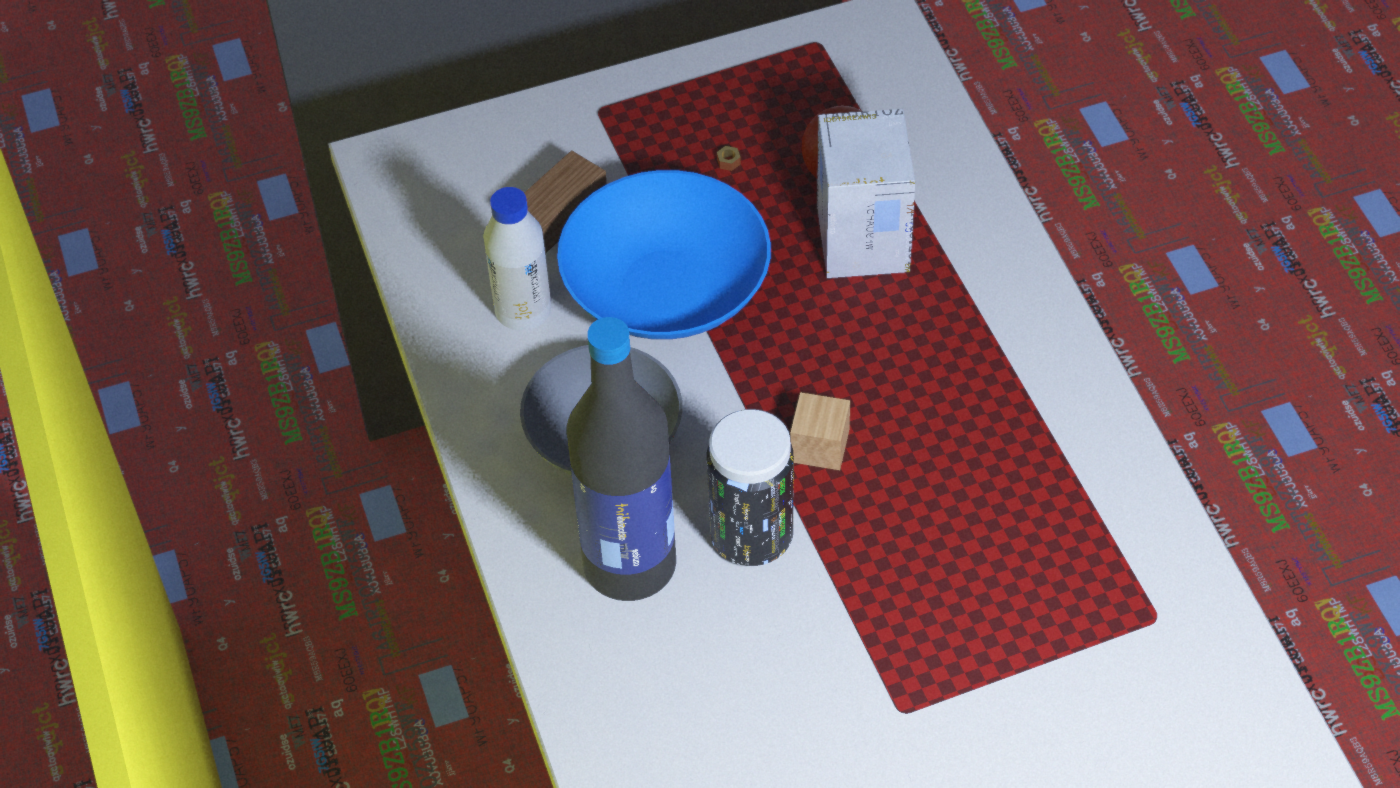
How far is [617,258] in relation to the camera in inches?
87.69

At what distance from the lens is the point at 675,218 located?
2.240 meters

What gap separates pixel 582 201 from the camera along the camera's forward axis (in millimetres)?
2248

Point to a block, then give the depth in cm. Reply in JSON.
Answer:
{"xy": [562, 194], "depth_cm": 223.7}

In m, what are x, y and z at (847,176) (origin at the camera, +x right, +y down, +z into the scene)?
(0.124, -0.182, 2.124)

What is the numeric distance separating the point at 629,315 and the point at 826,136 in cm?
22.9

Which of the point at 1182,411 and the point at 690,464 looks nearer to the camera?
the point at 690,464

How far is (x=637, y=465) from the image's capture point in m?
1.880

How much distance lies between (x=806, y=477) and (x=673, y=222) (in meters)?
0.289

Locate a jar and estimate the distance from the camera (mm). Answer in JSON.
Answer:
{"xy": [750, 487], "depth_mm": 1950}

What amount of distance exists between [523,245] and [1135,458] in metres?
0.538

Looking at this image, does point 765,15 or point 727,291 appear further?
point 765,15

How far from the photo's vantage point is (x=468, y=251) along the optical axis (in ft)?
7.374

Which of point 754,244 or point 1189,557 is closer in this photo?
point 1189,557

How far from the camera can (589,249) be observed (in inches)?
87.17

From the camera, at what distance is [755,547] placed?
2014 millimetres

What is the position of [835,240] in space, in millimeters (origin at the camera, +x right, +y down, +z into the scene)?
(116, -132, 2174)

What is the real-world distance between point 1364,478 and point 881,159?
1.061m

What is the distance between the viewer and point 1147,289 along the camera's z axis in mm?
3118
